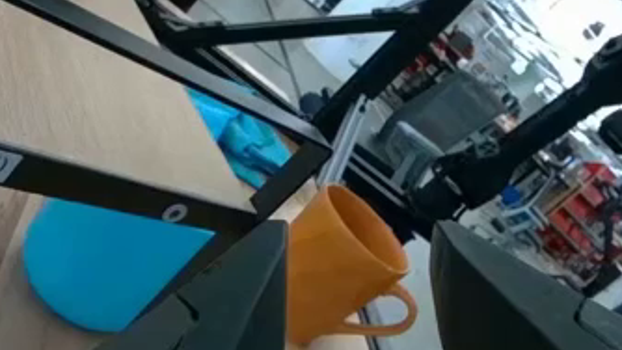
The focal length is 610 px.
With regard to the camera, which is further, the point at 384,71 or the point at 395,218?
the point at 395,218

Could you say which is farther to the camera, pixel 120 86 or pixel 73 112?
pixel 120 86

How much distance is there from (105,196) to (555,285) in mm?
116

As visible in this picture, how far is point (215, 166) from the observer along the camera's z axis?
0.207m

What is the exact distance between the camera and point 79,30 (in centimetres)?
11.7

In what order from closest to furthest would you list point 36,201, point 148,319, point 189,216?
point 148,319
point 189,216
point 36,201

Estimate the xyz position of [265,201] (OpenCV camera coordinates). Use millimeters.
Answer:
(-15, 9, 203)

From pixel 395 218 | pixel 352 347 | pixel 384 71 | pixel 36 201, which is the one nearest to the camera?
pixel 36 201

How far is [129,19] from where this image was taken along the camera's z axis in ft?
0.828

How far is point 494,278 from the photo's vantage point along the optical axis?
8.2cm

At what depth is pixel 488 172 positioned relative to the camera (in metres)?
0.927

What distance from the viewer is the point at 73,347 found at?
309mm

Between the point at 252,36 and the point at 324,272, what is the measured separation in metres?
0.424

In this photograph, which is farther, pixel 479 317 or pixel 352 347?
pixel 352 347

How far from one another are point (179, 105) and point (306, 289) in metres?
0.251

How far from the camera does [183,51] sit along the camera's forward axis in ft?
2.485

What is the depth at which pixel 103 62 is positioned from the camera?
0.653 ft

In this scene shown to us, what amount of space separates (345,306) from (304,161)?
276mm

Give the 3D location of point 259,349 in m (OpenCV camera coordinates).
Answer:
(-0.006, 0.022, 0.076)

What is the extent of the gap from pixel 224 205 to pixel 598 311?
13.4 centimetres

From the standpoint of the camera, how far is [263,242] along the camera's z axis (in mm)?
93

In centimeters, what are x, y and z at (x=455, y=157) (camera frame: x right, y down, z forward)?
(23.0, -2.9, 96.2)

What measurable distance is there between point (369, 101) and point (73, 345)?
22.85 inches
